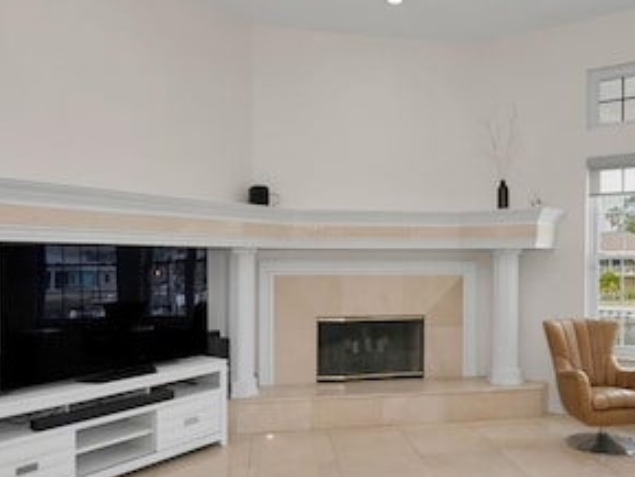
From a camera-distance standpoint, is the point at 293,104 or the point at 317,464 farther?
the point at 293,104

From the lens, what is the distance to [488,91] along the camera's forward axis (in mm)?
5393

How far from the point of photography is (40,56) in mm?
3894

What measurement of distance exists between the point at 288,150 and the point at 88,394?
2664 mm

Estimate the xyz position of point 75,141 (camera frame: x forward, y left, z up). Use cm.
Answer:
(405, 152, 60)

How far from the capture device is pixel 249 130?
5.22m

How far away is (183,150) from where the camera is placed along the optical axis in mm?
4686

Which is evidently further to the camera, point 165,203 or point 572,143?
point 572,143

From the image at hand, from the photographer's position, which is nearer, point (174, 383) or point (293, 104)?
point (174, 383)

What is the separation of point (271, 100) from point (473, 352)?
2907 millimetres

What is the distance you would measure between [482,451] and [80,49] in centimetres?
381

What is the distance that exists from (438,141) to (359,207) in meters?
0.97

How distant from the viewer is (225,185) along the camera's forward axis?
498cm

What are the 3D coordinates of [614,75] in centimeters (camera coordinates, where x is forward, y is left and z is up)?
(486, -255, 138)

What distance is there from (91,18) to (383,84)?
2423 millimetres

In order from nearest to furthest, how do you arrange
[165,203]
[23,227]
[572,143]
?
1. [23,227]
2. [165,203]
3. [572,143]

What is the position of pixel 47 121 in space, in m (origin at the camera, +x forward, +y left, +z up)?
(3.91, 1.63, 0.70)

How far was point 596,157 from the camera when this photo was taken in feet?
15.8

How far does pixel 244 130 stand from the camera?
518 centimetres

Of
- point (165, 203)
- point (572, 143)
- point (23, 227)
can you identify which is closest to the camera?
point (23, 227)

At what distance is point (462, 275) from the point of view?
5.35 meters

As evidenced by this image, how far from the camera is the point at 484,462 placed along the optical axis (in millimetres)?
3720

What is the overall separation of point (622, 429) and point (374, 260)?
2.53 metres
